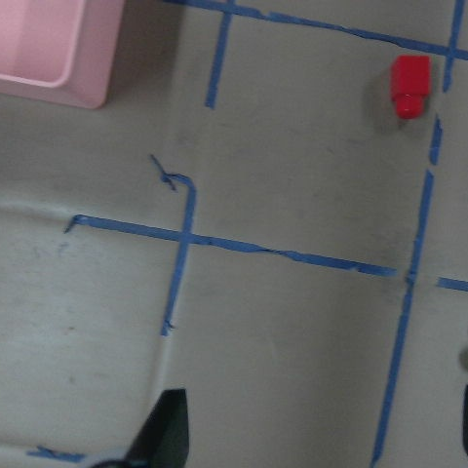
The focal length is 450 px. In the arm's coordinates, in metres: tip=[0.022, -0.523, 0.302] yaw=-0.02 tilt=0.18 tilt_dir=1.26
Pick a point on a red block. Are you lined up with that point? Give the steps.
Red block: pixel (409, 87)
Where the gripper would land: (287, 308)
Offset right in the image ≈ 0.122 m
Offset up in the image ≈ 0.216 m
Image right, in the arm's axes = (cos(yaw), sin(yaw)) = (cos(-0.02), sin(-0.02)) = (1.000, -0.020)
Image up, in the arm's axes = (-sin(yaw), cos(yaw)) = (0.020, 1.000)
Move = offset right × image right + offset up × image up = 0.122 × (1.000, -0.020) + 0.216 × (0.020, 1.000) = (0.126, 0.214) m
Goal = tip + move = (0.022, -0.523) + (0.126, 0.214) = (0.148, -0.309) m
Distance to move = √(0.126² + 0.214²) = 0.248 m
Lined up (within 0.02 m)? 0.248 ≥ 0.02, so no
